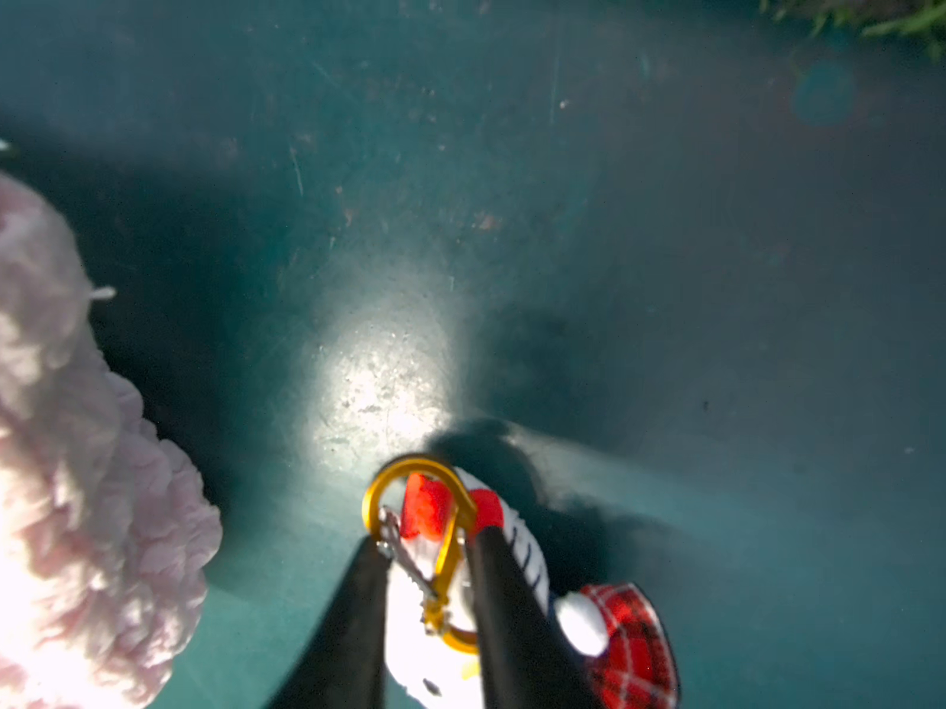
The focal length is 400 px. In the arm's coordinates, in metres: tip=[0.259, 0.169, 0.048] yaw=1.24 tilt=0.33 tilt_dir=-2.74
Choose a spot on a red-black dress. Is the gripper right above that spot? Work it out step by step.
Red-black dress: at (631, 644)
Going straight down, the gripper lands at: (425, 543)
Gap right in the picture ≈ 0.055 m
Gap up in the picture ≈ -0.031 m
Picture right, in the arm's axes = (cos(yaw), sin(yaw)) = (cos(1.24), sin(1.24)) = (0.325, 0.946)
Picture up, in the arm's axes = (-sin(yaw), cos(yaw)) = (-0.946, 0.325)
Move = gap right * picture right + gap up * picture up = 0.055 * (0.325, 0.946) + (-0.031) * (-0.946, 0.325) = (0.047, 0.042) m
New position = tip + move = (0.259, 0.169) + (0.047, 0.042) = (0.306, 0.211) m
Distance to move = sqrt(0.047^2 + 0.042^2) = 0.063 m
Lined up (within 0.02 m)? 0.063 >= 0.02, so no
